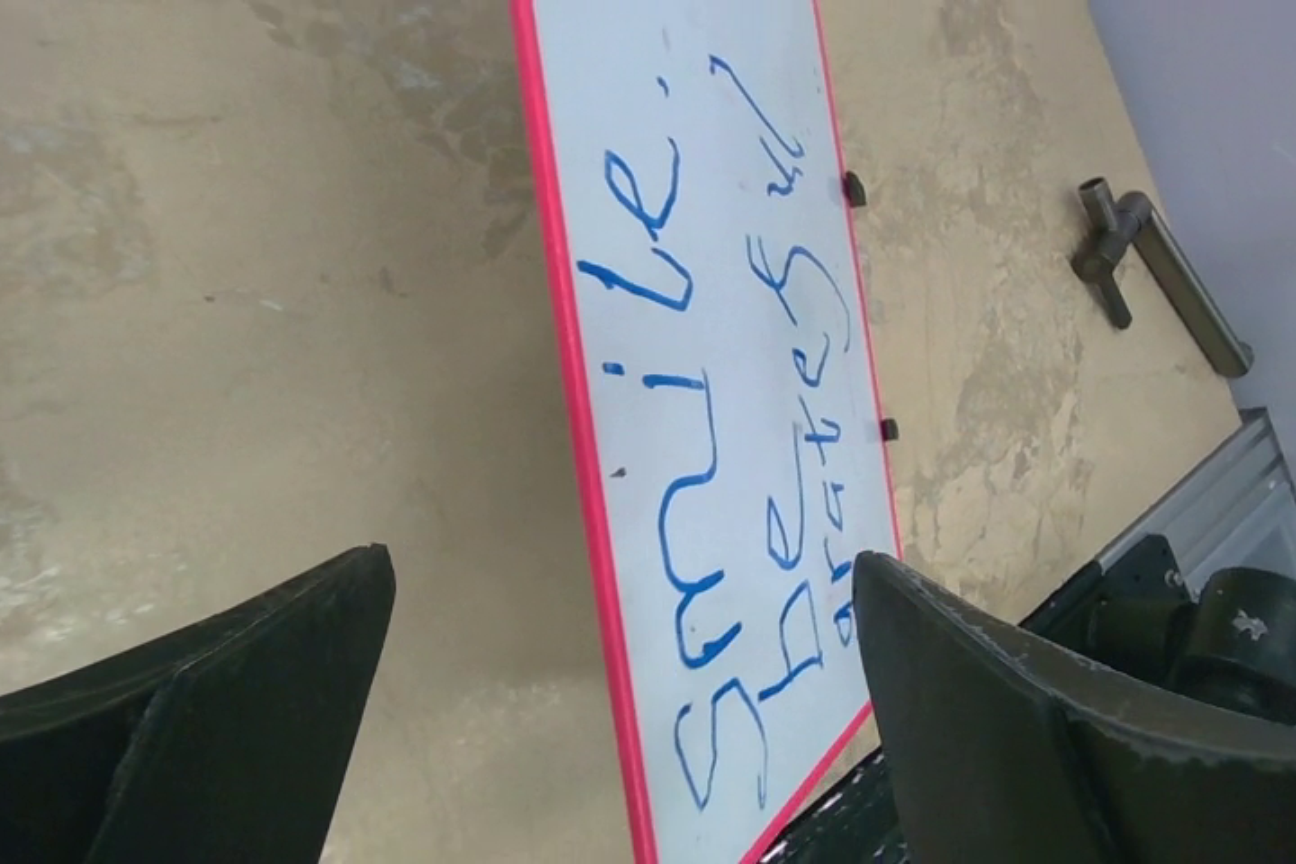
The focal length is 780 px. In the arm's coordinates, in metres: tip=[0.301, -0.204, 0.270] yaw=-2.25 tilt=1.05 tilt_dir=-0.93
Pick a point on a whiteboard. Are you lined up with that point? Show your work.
Whiteboard: pixel (697, 238)
Where the gripper would land if lowered straight down: (432, 562)
Error right in the picture ≈ 0.071 m
Error up in the picture ≈ 0.121 m
Picture right, in the arm's axes = (cos(yaw), sin(yaw)) = (cos(-2.25), sin(-2.25)) = (-0.628, -0.778)
Picture up, in the arm's axes = (-sin(yaw), cos(yaw)) = (0.778, -0.628)
Move = error right × picture right + error up × picture up = 0.071 × (-0.628, -0.778) + 0.121 × (0.778, -0.628) = (0.050, -0.131) m
Target = tip + move = (0.301, -0.204) + (0.050, -0.131) = (0.351, -0.335) m
Length of the move = √(0.050² + (-0.131)²) = 0.140 m
Lined up (within 0.02 m)? 0.140 ≥ 0.02, so no
